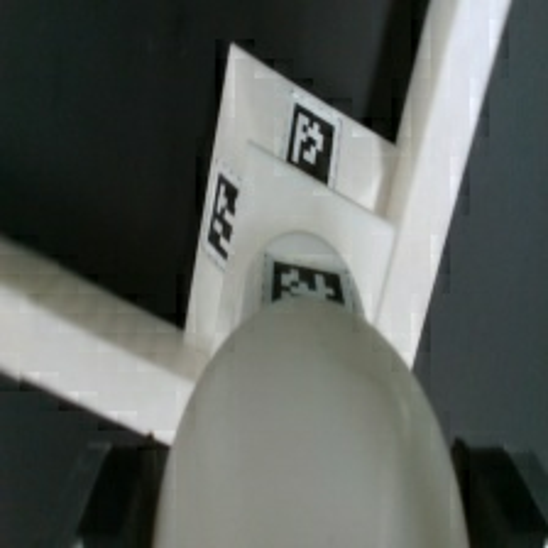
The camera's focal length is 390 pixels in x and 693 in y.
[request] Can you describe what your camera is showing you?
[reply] I see a smooth, rounded pale object in the foreground, with white bars and flat panels carrying printed square-patterned markers behind it, against a dark background.
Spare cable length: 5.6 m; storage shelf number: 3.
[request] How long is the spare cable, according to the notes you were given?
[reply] 5.6 m
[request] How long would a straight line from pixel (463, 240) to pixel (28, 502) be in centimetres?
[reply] Around 25.4 cm
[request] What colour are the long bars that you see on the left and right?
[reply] The long bars are white.
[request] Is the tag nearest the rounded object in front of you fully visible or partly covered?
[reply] It is partly covered by the rounded object.
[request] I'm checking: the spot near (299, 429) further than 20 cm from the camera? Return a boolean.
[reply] False
